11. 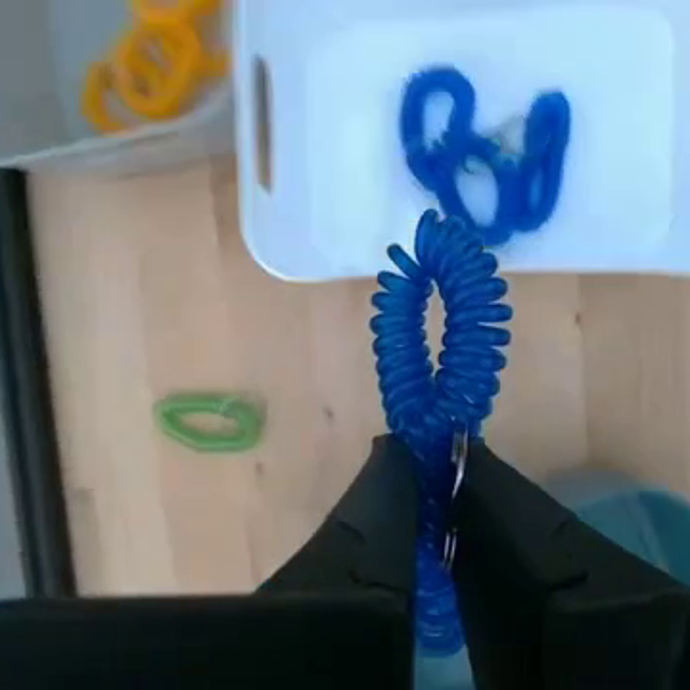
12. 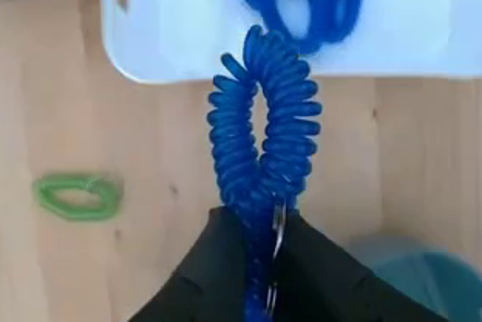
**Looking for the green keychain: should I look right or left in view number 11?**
left

